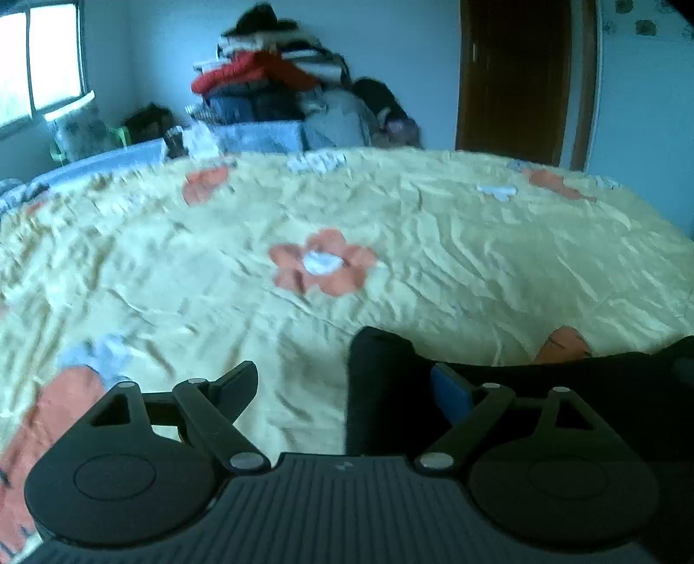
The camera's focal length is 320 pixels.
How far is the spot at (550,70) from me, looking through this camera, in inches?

Somewhere near 60.6 in.

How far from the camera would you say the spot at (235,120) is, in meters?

Approximately 1.409 m.

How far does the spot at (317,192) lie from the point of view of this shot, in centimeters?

40.0 cm.

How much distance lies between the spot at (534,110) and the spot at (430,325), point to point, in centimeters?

242.5 cm

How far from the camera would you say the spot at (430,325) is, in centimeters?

Estimated at 21.4 cm.

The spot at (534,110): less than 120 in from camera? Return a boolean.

true

